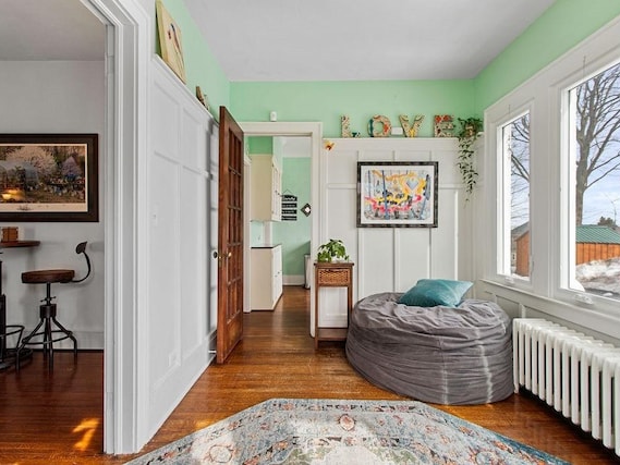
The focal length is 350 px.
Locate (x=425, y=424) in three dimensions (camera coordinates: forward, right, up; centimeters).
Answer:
(208, 70, -116)

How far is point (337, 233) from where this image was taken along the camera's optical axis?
381cm

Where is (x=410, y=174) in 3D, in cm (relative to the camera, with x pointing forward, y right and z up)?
(374, 109, 63)

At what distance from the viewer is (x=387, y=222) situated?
376 centimetres

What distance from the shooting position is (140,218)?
6.02 feet

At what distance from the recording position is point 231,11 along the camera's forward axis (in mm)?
2603

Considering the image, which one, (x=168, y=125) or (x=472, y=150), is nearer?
(x=168, y=125)

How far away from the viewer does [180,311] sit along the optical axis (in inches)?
96.9

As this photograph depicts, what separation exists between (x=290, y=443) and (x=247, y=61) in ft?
10.6

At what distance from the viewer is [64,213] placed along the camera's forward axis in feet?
11.1

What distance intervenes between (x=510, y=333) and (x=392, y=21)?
258 cm

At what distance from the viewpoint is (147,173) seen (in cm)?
191

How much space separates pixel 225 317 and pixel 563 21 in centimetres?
341

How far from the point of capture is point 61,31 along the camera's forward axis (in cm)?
282

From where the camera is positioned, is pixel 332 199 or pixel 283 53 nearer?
pixel 283 53

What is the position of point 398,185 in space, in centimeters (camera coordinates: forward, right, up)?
(375, 96, 51)

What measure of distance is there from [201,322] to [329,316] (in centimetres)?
141

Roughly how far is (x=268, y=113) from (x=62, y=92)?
2005mm

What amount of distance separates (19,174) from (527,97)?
15.2 feet

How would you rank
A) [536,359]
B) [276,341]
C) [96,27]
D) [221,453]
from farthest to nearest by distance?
1. [276,341]
2. [96,27]
3. [536,359]
4. [221,453]

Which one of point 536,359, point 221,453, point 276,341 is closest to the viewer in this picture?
point 221,453

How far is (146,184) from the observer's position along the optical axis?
1902mm

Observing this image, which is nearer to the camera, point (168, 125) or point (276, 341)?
point (168, 125)
